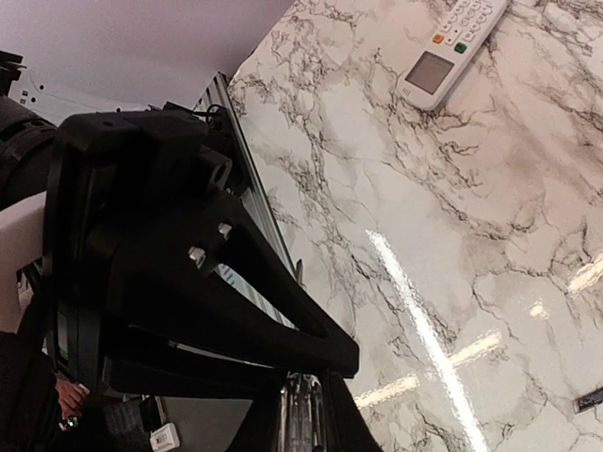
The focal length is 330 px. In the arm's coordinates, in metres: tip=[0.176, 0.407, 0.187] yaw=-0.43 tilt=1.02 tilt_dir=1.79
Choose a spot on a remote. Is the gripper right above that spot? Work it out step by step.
Remote: at (472, 19)
Where the gripper would land: (301, 386)
Error right in the image ≈ 0.075 m
Error up in the image ≈ 0.259 m
Image right, in the arm's axes = (cos(yaw), sin(yaw)) = (cos(-0.43), sin(-0.43)) = (0.909, -0.417)
Image up, in the arm's axes = (-sin(yaw), cos(yaw)) = (0.417, 0.909)
Move = error right × image right + error up × image up = 0.075 × (0.909, -0.417) + 0.259 × (0.417, 0.909) = (0.176, 0.204) m
New position = tip + move = (0.176, 0.407) + (0.176, 0.204) = (0.352, 0.611) m
Distance to move = √(0.176² + 0.204²) = 0.269 m
Lined up (within 0.02 m)? 0.269 ≥ 0.02, so no
